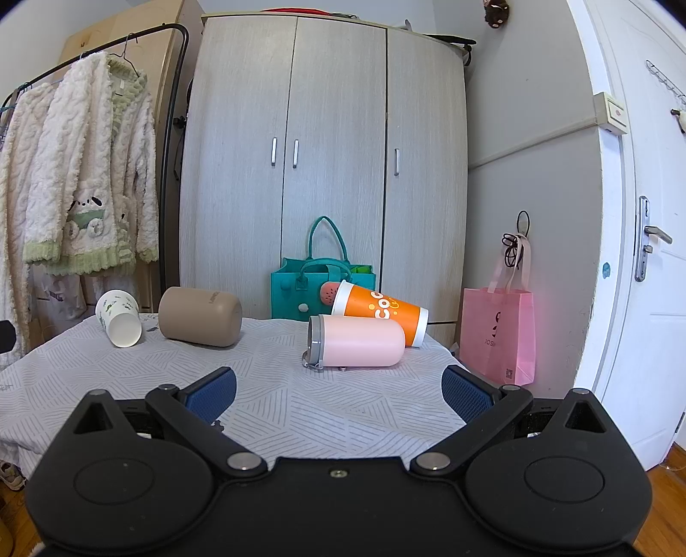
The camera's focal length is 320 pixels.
Question: Who's closer to the camera, the surface at (x=588, y=396) or the surface at (x=259, y=90)?
Answer: the surface at (x=588, y=396)

Question: Who's closer to the camera, the surface at (x=193, y=118) or the surface at (x=106, y=366)?
Answer: the surface at (x=106, y=366)

Question: Who's closer to the camera, the surface at (x=484, y=363) or the surface at (x=552, y=348)?
Answer: the surface at (x=552, y=348)

Question: Checking: how far is the surface at (x=491, y=296) from my camera right now in cm?
Answer: roughly 91.0 cm

Question: Taking depth into account, what's the distance between the surface at (x=484, y=363) and the surface at (x=552, y=348) in cm?
Answer: roughly 26.4 cm

